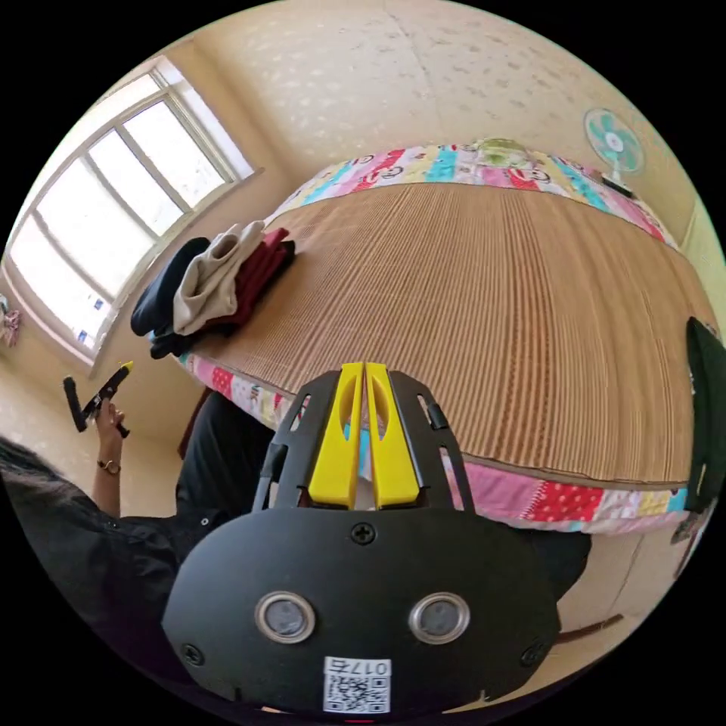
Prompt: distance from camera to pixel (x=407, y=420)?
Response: 8.3 cm

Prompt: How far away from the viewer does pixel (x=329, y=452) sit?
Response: 7.1 cm

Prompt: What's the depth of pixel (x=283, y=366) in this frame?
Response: 32.3 cm

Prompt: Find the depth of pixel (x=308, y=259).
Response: 46.2 cm

